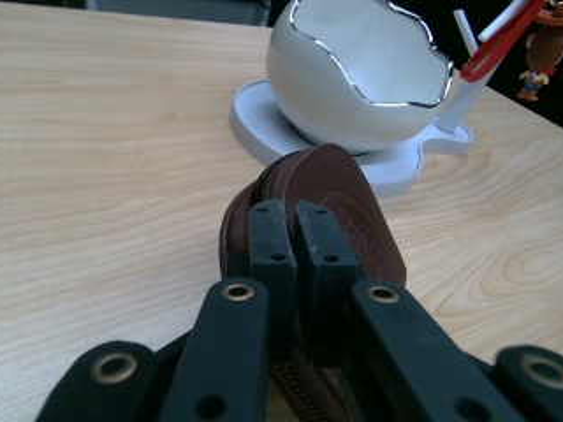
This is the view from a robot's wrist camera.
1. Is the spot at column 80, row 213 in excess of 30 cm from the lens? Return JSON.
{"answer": false}
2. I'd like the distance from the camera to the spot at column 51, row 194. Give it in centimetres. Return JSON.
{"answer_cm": 20.2}
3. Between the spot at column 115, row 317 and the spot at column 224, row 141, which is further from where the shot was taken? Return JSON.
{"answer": "spot at column 224, row 141"}
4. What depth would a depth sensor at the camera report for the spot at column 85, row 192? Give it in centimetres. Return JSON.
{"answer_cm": 21.1}
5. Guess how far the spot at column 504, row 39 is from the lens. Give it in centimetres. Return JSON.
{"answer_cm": 32.6}
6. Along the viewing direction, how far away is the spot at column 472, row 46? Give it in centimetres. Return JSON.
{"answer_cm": 36.1}
